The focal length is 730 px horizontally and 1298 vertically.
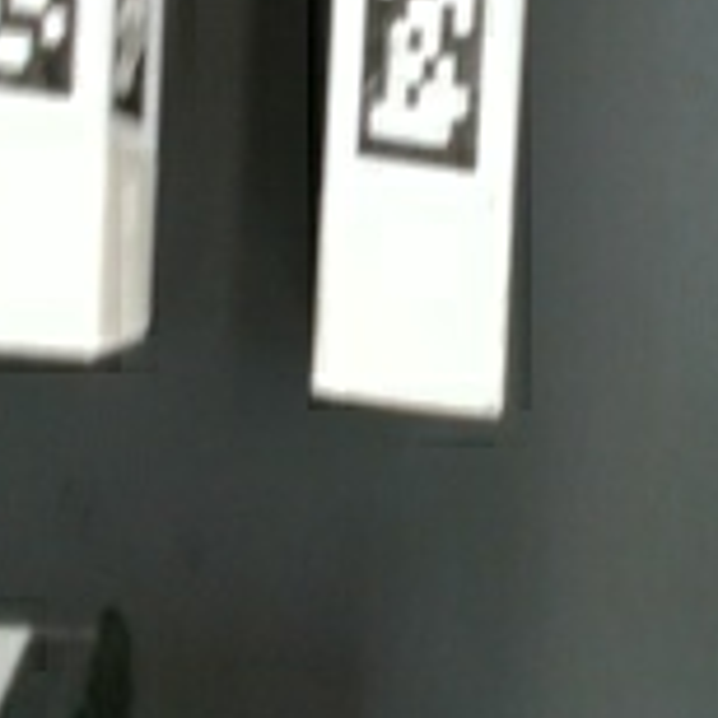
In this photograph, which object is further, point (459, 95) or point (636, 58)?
point (636, 58)

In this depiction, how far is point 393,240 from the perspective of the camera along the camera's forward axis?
0.118 metres

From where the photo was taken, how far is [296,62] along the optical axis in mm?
144

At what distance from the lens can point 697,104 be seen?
0.483 feet

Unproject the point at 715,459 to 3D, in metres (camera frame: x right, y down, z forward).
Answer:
(0.074, 0.012, 0.151)

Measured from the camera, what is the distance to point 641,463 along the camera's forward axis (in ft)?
0.493

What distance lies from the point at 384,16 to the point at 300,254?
3.9cm

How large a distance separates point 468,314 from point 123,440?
71 millimetres

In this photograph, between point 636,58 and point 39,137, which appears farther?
point 636,58

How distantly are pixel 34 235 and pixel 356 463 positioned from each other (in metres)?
0.063

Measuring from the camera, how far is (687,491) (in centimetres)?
15.1

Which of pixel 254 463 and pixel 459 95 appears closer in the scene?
pixel 459 95

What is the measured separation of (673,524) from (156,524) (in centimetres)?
10.5

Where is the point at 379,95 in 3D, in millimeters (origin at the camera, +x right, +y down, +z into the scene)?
(3, -24, 117)

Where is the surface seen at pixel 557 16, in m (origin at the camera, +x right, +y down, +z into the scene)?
(0.040, -0.039, 0.145)

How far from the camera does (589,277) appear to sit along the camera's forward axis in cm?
14.8

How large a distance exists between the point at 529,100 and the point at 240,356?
65mm

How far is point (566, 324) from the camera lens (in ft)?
0.487

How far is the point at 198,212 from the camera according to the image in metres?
0.145

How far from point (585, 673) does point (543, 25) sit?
75 mm

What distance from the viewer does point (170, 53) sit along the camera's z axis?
143 millimetres
